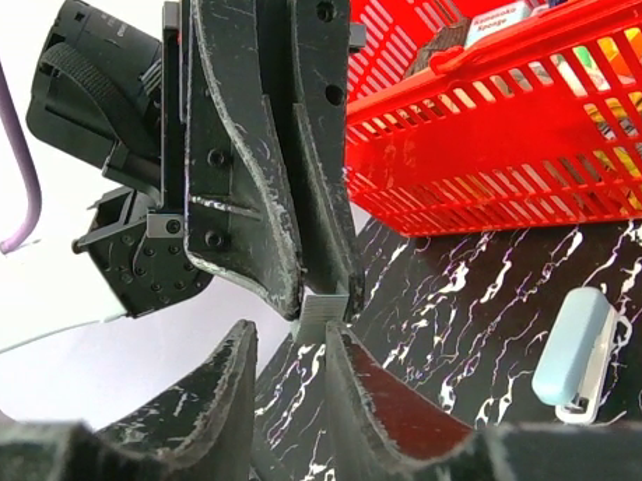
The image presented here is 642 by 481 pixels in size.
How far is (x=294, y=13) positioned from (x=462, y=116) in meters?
0.283

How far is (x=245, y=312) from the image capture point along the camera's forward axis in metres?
0.809

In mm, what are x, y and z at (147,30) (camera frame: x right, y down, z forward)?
(-215, -260, 679)

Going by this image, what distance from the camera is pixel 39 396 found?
0.706 metres

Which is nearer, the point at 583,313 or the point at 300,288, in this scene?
the point at 300,288

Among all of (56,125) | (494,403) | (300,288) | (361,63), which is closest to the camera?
(300,288)

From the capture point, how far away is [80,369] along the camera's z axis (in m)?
0.723

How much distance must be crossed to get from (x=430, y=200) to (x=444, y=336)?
0.480 ft

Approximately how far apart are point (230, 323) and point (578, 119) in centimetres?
55.3

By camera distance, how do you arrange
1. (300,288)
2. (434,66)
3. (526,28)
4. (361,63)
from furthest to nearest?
1. (361,63)
2. (434,66)
3. (526,28)
4. (300,288)

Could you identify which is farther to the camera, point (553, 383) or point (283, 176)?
point (553, 383)

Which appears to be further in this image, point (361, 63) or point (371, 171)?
point (361, 63)

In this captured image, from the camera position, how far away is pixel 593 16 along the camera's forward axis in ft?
1.036

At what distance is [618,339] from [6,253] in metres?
0.446

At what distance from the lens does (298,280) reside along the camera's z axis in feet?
0.488

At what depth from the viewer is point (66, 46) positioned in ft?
0.813

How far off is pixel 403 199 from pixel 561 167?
19.2cm

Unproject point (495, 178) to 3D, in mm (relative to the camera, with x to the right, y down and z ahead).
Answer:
(160, -57, 512)

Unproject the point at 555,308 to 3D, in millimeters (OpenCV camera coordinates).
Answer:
(212, 62, 500)

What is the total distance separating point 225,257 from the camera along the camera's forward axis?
0.183 m

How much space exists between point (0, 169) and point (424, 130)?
48.3 centimetres

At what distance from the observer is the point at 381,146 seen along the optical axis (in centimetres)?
53.5

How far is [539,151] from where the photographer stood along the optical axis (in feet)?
1.487
